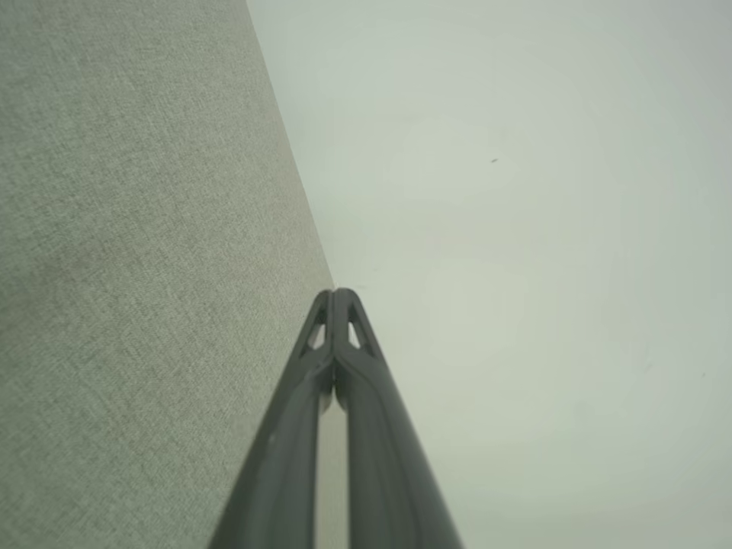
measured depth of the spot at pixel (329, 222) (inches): 23.8
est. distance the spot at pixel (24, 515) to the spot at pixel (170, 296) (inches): 4.5
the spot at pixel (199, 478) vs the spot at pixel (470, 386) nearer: spot at pixel (199, 478)
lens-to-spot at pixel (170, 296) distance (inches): 7.7
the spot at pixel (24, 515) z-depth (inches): 4.2
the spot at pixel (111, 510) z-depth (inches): 5.5
